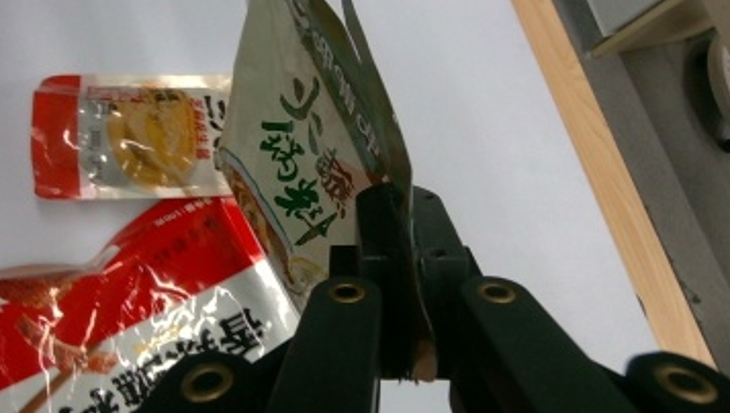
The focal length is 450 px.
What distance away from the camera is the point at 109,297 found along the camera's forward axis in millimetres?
232

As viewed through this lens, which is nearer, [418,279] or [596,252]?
[418,279]

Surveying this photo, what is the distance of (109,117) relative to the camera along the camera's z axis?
0.825 feet

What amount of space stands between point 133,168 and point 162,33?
11.0cm

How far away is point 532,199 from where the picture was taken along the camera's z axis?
1.278ft

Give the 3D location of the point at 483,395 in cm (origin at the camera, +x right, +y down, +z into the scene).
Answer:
(1.8, 2.8, 6.7)

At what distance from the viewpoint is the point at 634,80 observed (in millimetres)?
1492

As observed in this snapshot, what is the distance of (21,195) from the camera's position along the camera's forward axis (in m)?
0.247

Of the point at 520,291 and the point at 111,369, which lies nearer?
the point at 520,291

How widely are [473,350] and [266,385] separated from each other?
3.0cm

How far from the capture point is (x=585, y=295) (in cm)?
38.6

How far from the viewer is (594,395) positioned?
5.1 cm

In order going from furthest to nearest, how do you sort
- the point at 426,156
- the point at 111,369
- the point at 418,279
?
1. the point at 426,156
2. the point at 111,369
3. the point at 418,279

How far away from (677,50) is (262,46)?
1981 mm

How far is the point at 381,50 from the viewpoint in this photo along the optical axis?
1.210ft

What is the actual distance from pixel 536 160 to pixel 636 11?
1205 millimetres

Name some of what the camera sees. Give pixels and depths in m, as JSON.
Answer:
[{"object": "spouted pouch", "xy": [127, 135], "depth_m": 0.252}, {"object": "red bag", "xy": [127, 305], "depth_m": 0.237}]

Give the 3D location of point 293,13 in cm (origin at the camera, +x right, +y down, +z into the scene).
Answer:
(-1.7, -4.6, 10.4)
